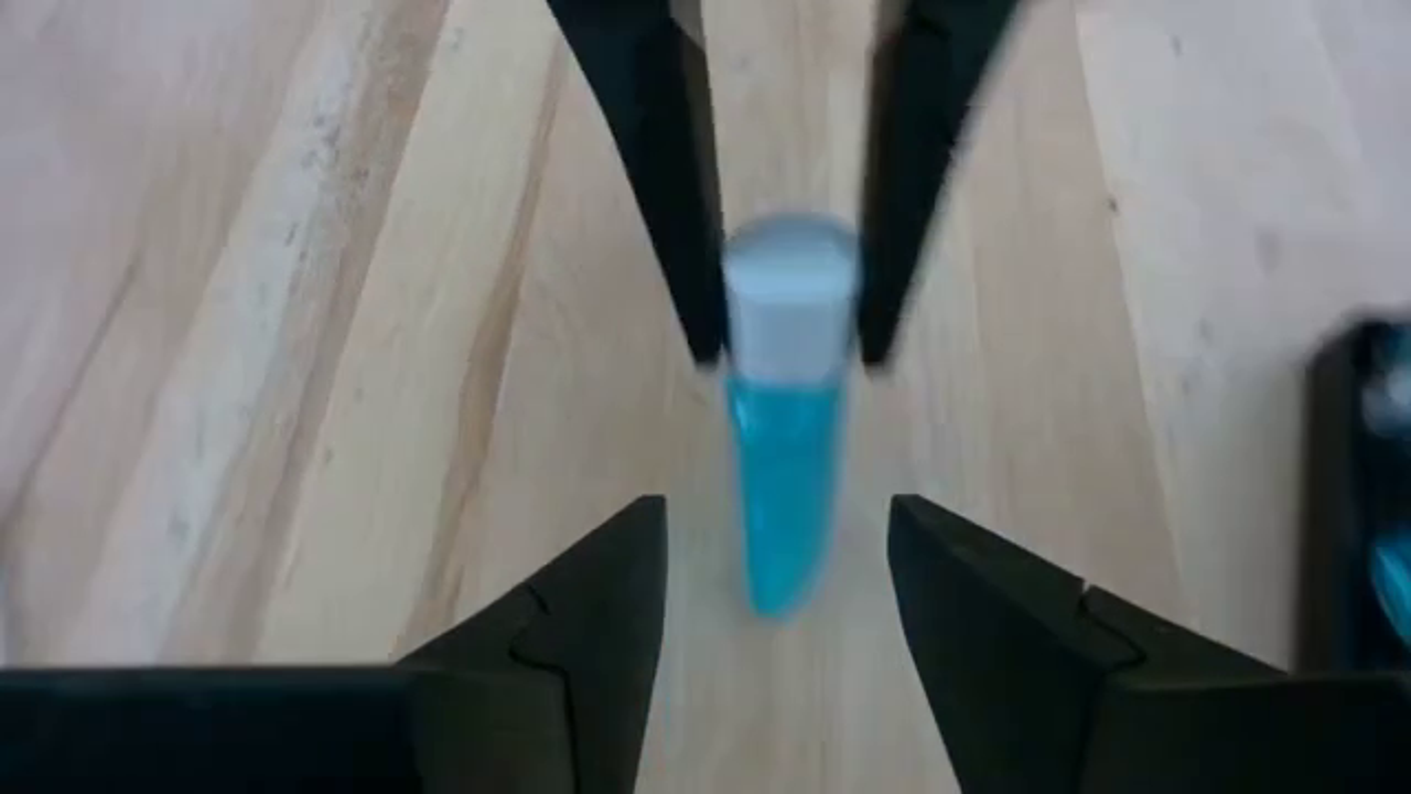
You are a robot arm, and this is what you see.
<question>How wide does the hand have to open to take the small blue bottle?</question>
<answer>2.0 cm</answer>
<question>How far into the scene is the small blue bottle, counting from the camera?</question>
<answer>10.9 cm</answer>
